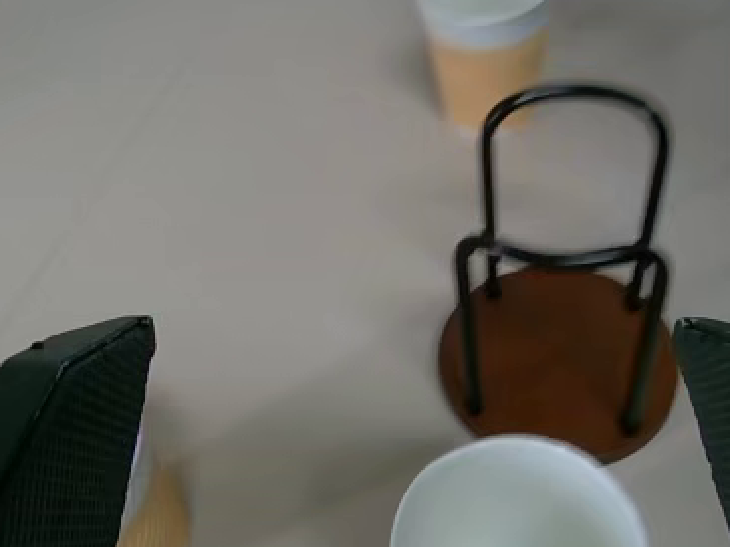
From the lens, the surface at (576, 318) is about 0.37 m away.
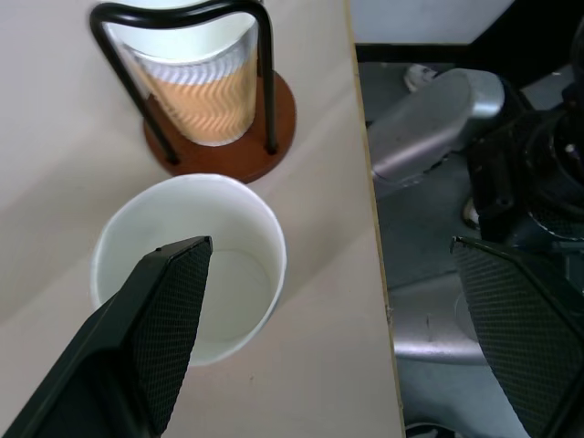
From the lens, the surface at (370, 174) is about 0.25 m away.
